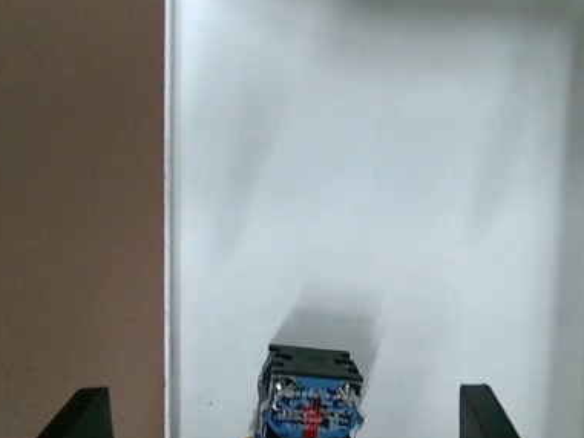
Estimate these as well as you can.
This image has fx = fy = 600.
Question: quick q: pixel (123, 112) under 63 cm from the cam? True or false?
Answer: true

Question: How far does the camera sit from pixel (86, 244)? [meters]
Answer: roughly 0.370 m

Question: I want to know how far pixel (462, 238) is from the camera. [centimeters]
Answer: roughly 24.2 cm

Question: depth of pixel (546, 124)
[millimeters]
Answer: roughly 235 mm

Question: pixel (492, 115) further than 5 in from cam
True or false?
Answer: true

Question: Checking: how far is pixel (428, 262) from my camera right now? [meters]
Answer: roughly 0.243 m

